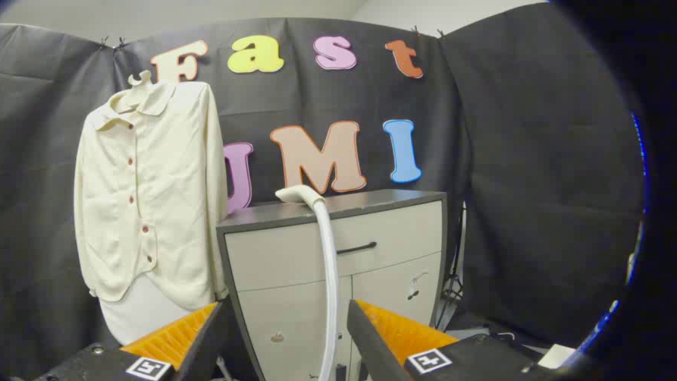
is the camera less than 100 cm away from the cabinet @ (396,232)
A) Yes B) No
A
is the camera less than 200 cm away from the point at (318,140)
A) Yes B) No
A
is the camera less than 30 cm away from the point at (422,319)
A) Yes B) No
B
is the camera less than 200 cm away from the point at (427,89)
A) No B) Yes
B
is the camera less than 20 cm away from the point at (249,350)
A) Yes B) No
B
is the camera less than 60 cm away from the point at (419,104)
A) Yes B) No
B
